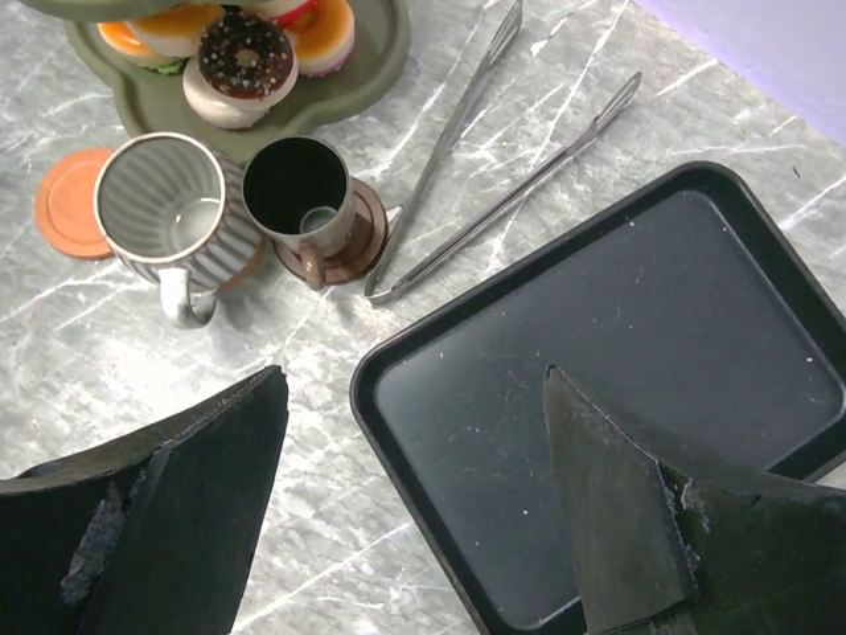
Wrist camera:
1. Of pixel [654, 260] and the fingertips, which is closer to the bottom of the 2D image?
The fingertips are nearer the bottom of the 2D image than pixel [654, 260].
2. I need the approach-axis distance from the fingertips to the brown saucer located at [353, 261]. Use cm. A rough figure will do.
Estimated 20 cm.
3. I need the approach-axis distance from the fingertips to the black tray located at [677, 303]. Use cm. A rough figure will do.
Estimated 19 cm.
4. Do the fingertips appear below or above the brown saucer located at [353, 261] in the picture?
The fingertips appear below the brown saucer located at [353, 261] in the picture.
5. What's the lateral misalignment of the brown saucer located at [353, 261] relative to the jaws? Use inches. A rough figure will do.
Maybe 2 in to the left.
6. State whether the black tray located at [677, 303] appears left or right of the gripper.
I'm going with right.
